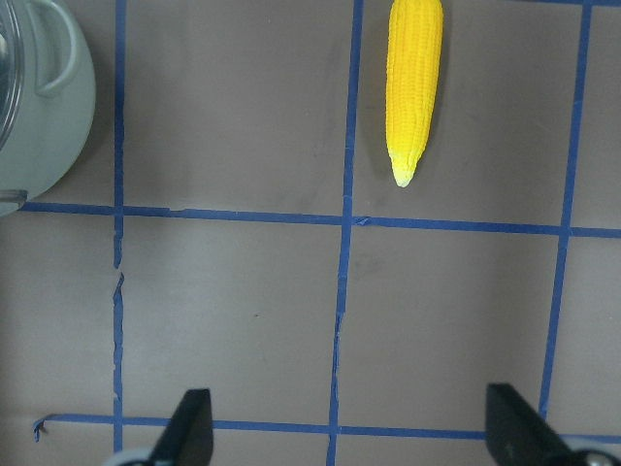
After a 50 centimeters push forward along its pointing axis, is the end effector still shy of the corn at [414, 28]? Answer in JSON.
Answer:
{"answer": false}
The gripper needs to line up with the corn; what side-to-side move does that take, in cm? Answer in JSON. Positive means left.
Answer:
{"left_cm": -8.0}
Along the tool's pointing axis, how far past the tip is the pot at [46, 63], in cm? Answer in JSON.
Answer:
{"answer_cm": 20.4}
The pot is on the left or the right of the end effector? Answer in JSON.
Answer:
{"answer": "left"}
